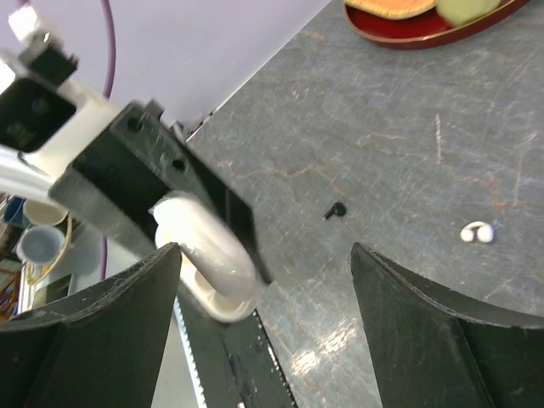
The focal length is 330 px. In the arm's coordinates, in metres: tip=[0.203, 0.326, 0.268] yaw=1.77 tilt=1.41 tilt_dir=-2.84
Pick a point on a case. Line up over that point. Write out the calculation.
Case: at (211, 255)
Where the gripper would land: (399, 328)
Gap right in the image: about -0.025 m
Gap up in the image: about 0.000 m
Image right, in the arm's axes = (cos(yaw), sin(yaw)) = (cos(1.77), sin(1.77)) = (-0.198, 0.980)
Image up, in the arm's axes = (-sin(yaw), cos(yaw)) = (-0.980, -0.198)
Move = gap right * image right + gap up * image up = -0.025 * (-0.198, 0.980) + 0.000 * (-0.980, -0.198) = (0.005, -0.025) m
New position = tip + move = (0.203, 0.326) + (0.005, -0.025) = (0.208, 0.301) m
Length of the move = sqrt(0.005^2 + (-0.025)^2) = 0.025 m
Lined up before moving (within 0.02 m)? 0.025 >= 0.02, so no
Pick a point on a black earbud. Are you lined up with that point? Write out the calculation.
Black earbud: at (337, 209)
Where the gripper would land: (399, 328)
Gap right in the image: about -0.048 m
Gap up in the image: about 0.147 m
Image right, in the arm's axes = (cos(yaw), sin(yaw)) = (cos(1.77), sin(1.77)) = (-0.198, 0.980)
Image up, in the arm's axes = (-sin(yaw), cos(yaw)) = (-0.980, -0.198)
Move = gap right * image right + gap up * image up = -0.048 * (-0.198, 0.980) + 0.147 * (-0.980, -0.198) = (-0.135, -0.076) m
New position = tip + move = (0.203, 0.326) + (-0.135, -0.076) = (0.068, 0.250) m
Length of the move = sqrt((-0.135)^2 + (-0.076)^2) = 0.155 m
Lined up (within 0.02 m)? 0.155 >= 0.02, so no
